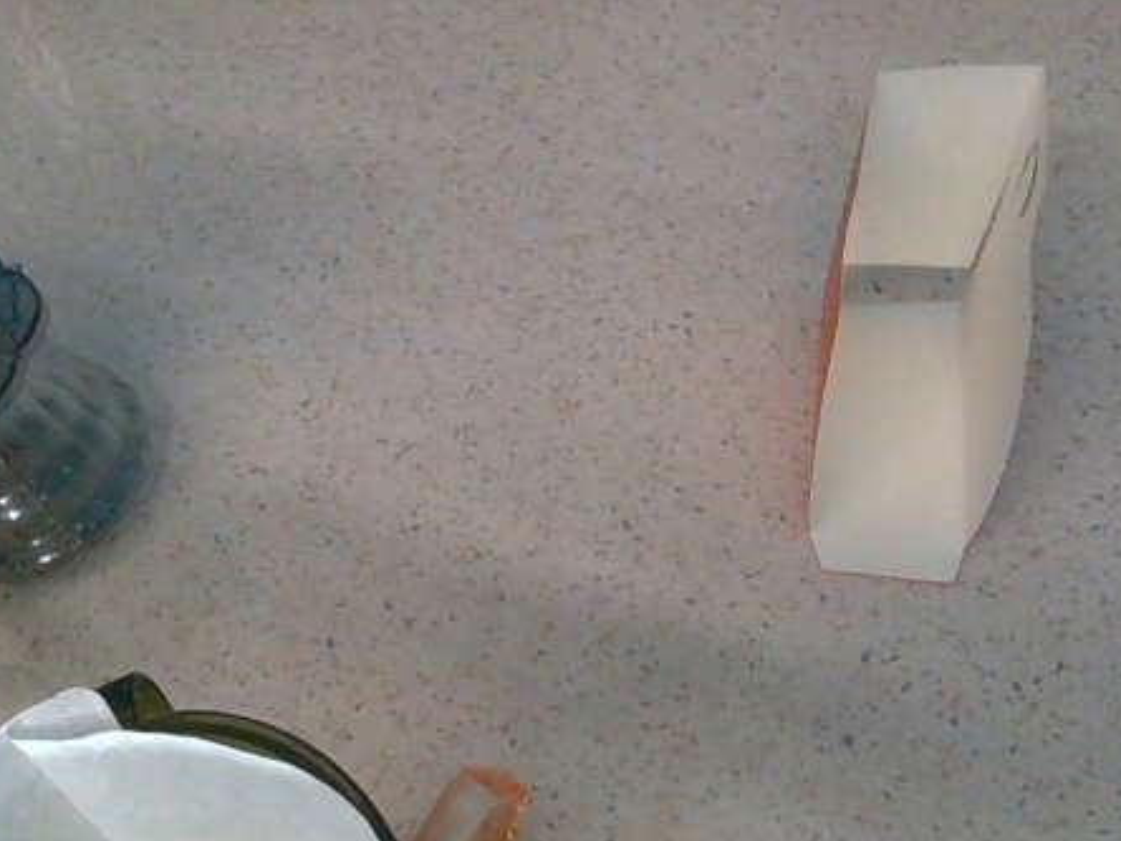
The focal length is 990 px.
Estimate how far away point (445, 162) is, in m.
0.50
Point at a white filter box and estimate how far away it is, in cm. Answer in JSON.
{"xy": [922, 314], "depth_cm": 39.5}
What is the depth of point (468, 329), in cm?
44.6
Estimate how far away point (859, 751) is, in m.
0.33
